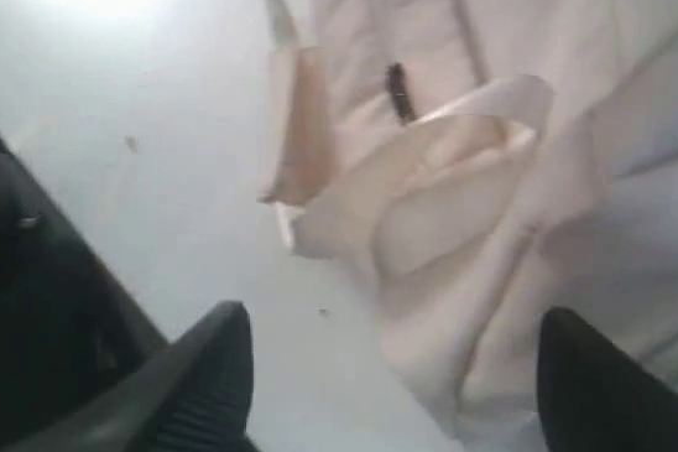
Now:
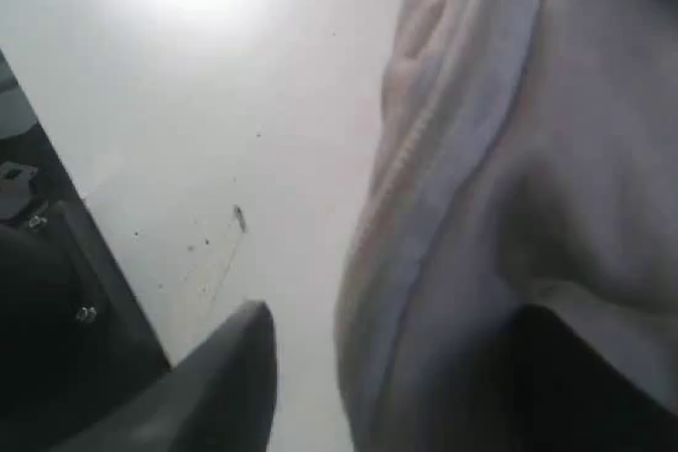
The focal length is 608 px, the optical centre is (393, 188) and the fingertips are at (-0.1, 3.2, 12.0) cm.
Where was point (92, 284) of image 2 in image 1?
[28, 205]
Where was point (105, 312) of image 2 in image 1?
[40, 221]
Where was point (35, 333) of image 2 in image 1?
out of view
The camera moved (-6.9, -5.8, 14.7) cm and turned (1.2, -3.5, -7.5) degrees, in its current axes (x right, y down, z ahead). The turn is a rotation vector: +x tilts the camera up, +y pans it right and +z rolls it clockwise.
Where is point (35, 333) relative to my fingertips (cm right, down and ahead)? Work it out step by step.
In image 1: out of view, so can't triangulate
Estimated depth ≈ 28.0 cm
Right of the camera ≈ -16.3 cm
Down from the camera ≈ 6.6 cm
Offset = (right, down, depth) − fingertips = (-16.3, 6.6, 28.0) − (-0.1, 3.2, 12.0) = (-16.2, 3.4, 16.0) cm
Would the fingertips close on that exact spot? no
